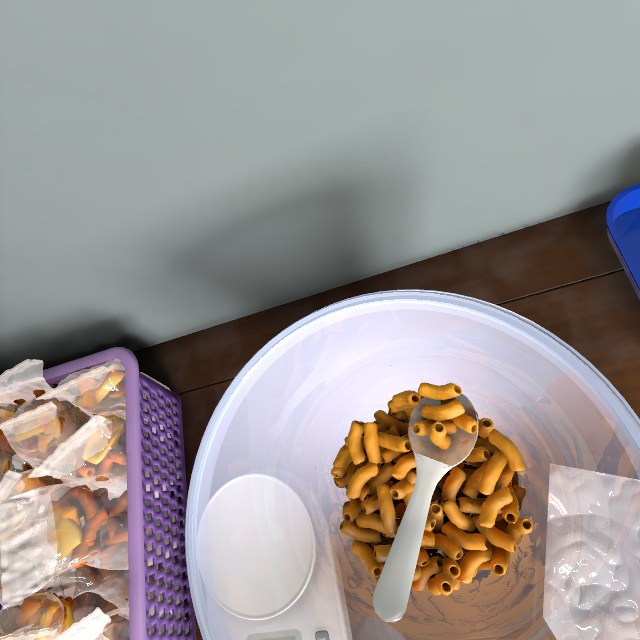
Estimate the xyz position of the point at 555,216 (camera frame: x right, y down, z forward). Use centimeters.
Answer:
(24.6, -10.8, 44.0)

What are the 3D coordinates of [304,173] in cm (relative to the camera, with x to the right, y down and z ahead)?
(-1.1, -10.8, 31.0)

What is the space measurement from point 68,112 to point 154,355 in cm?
36.2

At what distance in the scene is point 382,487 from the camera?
0.35 m

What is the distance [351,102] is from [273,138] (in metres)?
0.05

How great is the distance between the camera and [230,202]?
0.32m

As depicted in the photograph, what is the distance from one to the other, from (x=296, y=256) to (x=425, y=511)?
252 millimetres

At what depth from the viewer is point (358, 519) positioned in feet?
1.17

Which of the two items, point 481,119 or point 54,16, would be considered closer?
point 54,16

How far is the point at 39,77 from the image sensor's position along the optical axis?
0.21 meters

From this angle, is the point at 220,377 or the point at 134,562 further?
the point at 220,377

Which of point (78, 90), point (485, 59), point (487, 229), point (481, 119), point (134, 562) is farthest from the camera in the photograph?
point (487, 229)

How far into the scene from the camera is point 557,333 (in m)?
0.40

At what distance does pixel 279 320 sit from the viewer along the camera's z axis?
1.651ft

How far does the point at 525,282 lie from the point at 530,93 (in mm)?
197

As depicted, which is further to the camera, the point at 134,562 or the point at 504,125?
the point at 134,562

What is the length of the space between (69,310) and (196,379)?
15.8 cm

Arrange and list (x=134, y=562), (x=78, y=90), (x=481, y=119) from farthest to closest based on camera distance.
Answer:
1. (x=134, y=562)
2. (x=481, y=119)
3. (x=78, y=90)

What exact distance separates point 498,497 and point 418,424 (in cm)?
8.3

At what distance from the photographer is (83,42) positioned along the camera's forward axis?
0.20m

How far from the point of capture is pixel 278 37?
0.702 feet

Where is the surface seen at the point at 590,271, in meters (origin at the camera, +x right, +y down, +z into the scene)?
(0.264, -0.047, 0.410)

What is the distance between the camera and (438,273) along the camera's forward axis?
0.46m
